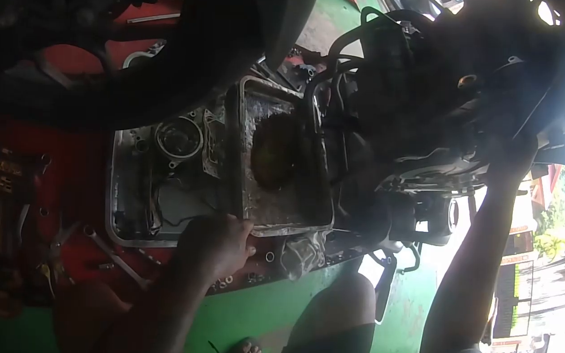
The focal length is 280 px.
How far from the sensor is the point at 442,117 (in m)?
0.35

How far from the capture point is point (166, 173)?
1.656ft

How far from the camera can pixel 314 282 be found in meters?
0.94

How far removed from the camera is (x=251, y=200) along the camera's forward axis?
635mm

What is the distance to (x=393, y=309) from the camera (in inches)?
50.03

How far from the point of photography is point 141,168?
46.1 cm

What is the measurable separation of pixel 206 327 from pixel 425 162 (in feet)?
2.07

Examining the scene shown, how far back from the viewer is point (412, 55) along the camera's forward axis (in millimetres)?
389

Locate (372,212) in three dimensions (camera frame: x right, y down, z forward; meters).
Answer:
(0.294, 0.118, 0.859)

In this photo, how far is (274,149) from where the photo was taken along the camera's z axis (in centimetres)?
73.0

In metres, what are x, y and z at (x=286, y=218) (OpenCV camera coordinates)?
(0.010, 0.108, 0.695)

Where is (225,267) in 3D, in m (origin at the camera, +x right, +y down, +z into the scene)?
(-0.067, 0.109, 0.310)

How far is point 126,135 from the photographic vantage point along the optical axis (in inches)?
18.54
